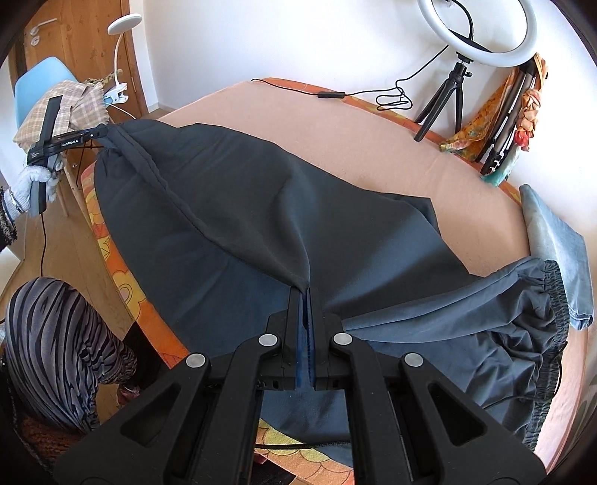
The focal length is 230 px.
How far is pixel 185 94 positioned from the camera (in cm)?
101.5

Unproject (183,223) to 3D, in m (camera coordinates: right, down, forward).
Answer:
(-0.135, -0.014, 0.243)

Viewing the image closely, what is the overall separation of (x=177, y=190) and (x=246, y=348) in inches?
10.46

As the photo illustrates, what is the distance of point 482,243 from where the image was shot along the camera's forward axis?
0.854 feet

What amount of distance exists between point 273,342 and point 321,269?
12.7 cm

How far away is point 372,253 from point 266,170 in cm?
16.7

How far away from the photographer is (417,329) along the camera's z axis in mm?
162

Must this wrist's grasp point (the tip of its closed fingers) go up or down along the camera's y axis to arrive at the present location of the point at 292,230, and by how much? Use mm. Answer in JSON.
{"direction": "up", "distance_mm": 41}

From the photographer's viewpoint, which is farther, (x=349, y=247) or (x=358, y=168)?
(x=358, y=168)

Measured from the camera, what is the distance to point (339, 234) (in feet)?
0.731

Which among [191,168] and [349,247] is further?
[191,168]

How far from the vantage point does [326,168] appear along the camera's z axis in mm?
322

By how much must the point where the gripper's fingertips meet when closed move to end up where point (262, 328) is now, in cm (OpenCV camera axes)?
(-3.3, 4.3, 5.5)

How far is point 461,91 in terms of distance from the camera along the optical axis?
315 mm

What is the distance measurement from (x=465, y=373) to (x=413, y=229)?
160mm

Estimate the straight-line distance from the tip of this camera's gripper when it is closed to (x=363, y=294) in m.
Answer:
0.079

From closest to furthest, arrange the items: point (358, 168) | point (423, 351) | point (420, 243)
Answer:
point (423, 351), point (420, 243), point (358, 168)

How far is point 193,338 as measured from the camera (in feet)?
0.561

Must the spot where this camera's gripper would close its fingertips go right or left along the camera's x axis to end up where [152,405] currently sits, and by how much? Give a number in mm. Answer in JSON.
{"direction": "left", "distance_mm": 43}

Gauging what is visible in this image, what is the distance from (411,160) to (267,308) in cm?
34.1

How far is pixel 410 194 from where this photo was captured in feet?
0.995

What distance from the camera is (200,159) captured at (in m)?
0.308

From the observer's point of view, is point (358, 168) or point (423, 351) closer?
point (423, 351)

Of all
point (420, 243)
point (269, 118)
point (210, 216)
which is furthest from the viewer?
point (269, 118)

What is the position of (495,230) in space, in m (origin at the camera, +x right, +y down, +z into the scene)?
(0.323, -0.008, 0.276)

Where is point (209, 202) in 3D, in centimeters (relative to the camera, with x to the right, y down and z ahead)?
(-10.5, -3.9, 25.3)

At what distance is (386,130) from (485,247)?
0.985 feet
